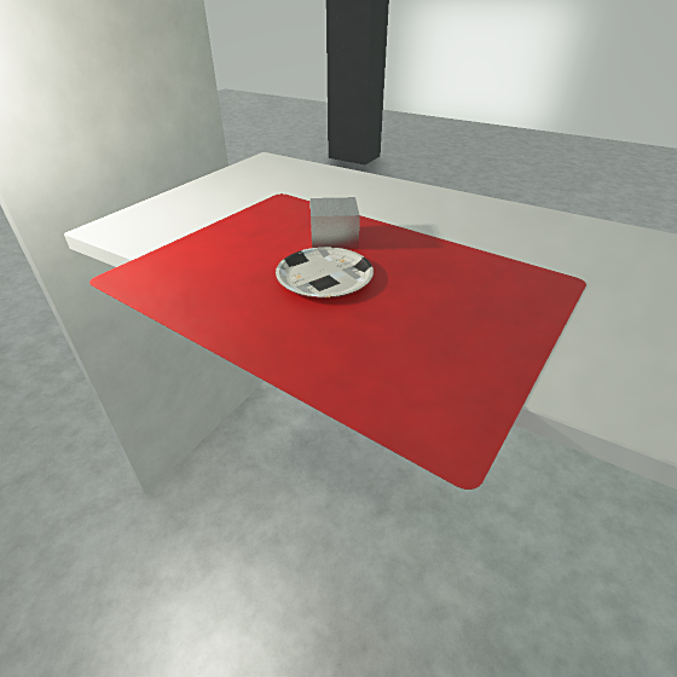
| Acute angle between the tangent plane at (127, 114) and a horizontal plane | 90 degrees |
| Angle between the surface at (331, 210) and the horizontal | 2 degrees |
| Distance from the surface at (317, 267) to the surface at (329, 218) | 7.7 centimetres |
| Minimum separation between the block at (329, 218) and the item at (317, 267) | 1.1 centimetres |
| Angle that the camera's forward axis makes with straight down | 51 degrees |
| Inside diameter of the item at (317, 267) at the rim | 12.2 centimetres |
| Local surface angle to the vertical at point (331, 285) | 90 degrees |
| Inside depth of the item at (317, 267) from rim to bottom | 0.7 centimetres |
